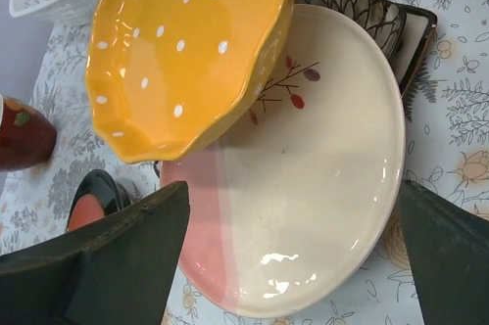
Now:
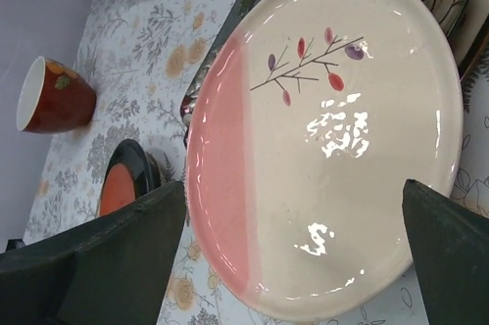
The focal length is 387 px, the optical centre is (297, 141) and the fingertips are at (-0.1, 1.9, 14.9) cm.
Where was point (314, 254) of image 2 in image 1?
[286, 254]
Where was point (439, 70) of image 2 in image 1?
[383, 88]
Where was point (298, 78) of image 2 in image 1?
[263, 100]
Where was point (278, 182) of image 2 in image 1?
[250, 194]
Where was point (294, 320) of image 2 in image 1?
[272, 317]
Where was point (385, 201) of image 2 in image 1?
[346, 202]
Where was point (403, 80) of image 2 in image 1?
[354, 97]
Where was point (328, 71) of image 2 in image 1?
[290, 93]
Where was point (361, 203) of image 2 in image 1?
[326, 205]
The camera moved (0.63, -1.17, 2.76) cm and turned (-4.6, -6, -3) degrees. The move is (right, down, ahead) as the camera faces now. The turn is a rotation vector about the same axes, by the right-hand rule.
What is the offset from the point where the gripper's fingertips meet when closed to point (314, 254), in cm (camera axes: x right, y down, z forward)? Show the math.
Same point in image 1: (286, 254)
Lens distortion: small
Corrected for the turn = (286, 254) rotated by (4.6, 6, 3) degrees = (321, 221)
Parallax in y = 221 - 254 = -33 px
Pixels from centre = 221 - 141 = 80 px
Depth = (focal length × move down - pixels from centre × move ahead) / parallax = (387 × (-1.17) - 80 × 2.76) / (-33) = (-452.79 - 220.8) / (-33) = -673.59 / (-33) = 20.4 cm
Right of the camera = (x - centre x) × depth / focal length = (314 - 297) × 20.4 / 387 = 0.9 cm
Down from the camera = (y - centre y) × depth / focal length = (254 - 141) × 20.4 / 387 = 6.0 cm
From the fingertips = (right, down, depth) - fingertips = (0.9, 6.0, 20.4) - (-0.1, 1.9, 14.9) = (1.0, 4.1, 5.5) cm
Would closing now pinch that exact spot? no
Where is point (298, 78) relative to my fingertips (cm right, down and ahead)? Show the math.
Same point in image 1: (263, 100)
Lens distortion: small
Corrected for the turn = (263, 100) rotated by (4.6, 6, 3) degrees = (306, 68)
Parallax in y = 68 - 78 = -10 px
Pixels from centre = 68 - 141 = -73 px
Depth = (focal length × move down - pixels from centre × move ahead) / parallax = (387 × (-1.17) - (-73) × 2.76) / (-10) = (-452.79 - (-201.48)) / (-10) = -251.31 / (-10) = 25.1 cm
Right of the camera = (x - centre x) × depth / focal length = (298 - 297) × 25.1 / 387 = 0.1 cm
Down from the camera = (y - centre y) × depth / focal length = (78 - 141) × 25.1 / 387 = -4.1 cm
From the fingertips = (right, down, depth) - fingertips = (0.1, -4.1, 25.1) - (-0.1, 1.9, 14.9) = (0.2, -6.0, 10.2) cm
Would closing now pinch that exact spot? no
